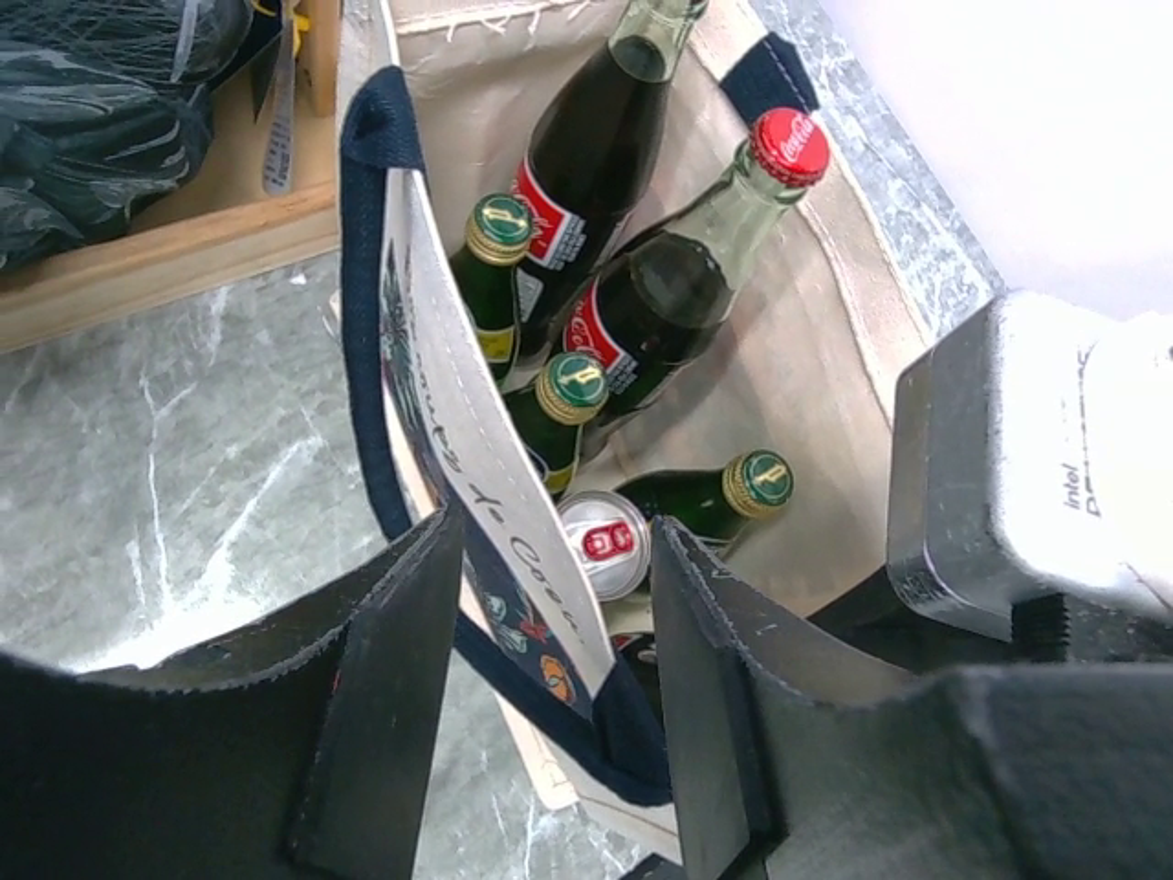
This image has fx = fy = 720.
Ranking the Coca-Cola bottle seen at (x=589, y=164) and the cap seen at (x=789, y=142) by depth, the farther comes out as the Coca-Cola bottle.
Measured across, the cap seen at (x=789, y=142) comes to 3 cm.
